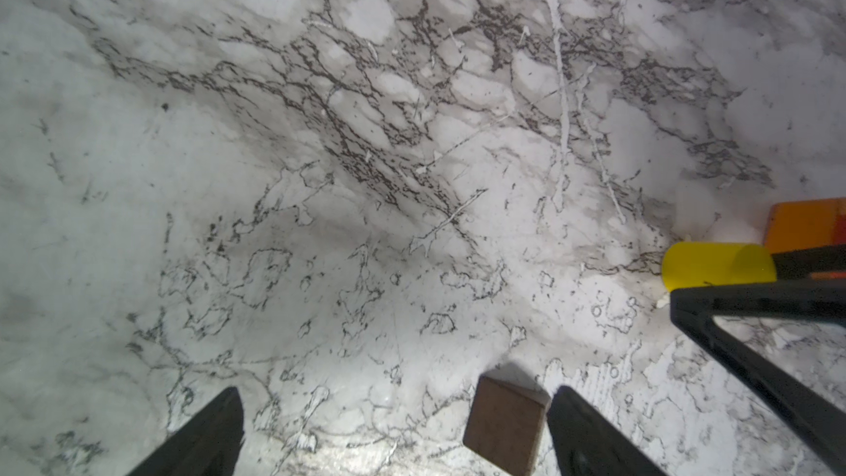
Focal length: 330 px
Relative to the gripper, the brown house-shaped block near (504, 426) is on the right.
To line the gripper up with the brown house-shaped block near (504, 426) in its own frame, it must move 47 mm down.
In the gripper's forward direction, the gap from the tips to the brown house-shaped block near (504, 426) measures 25 mm.
